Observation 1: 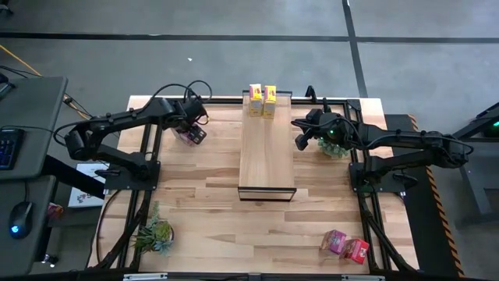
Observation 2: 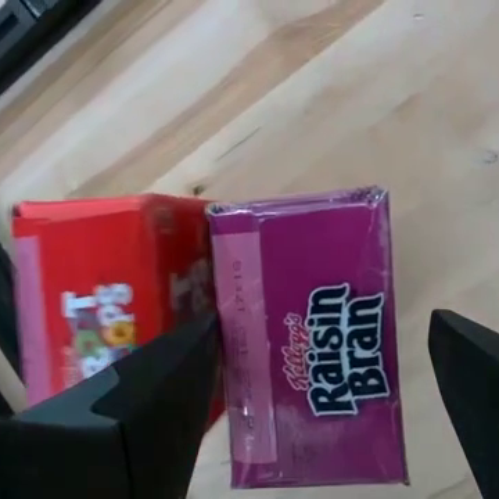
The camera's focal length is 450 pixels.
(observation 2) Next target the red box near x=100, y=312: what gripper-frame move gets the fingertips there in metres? Left 0.06 meters, up 0.00 meters and forward 0.00 meters
